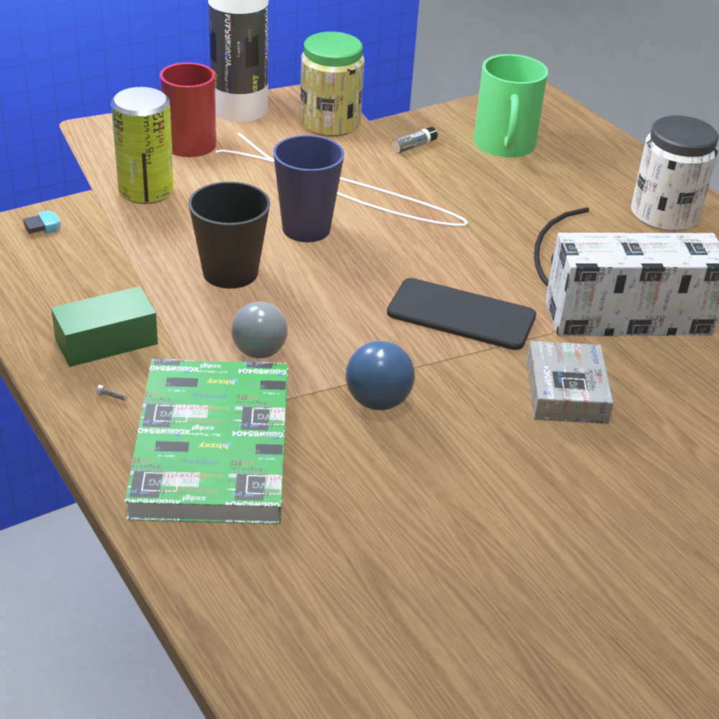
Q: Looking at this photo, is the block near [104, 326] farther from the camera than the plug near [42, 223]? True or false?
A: false
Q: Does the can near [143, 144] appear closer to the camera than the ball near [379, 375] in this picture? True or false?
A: false
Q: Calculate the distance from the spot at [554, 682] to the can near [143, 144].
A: 0.78 metres
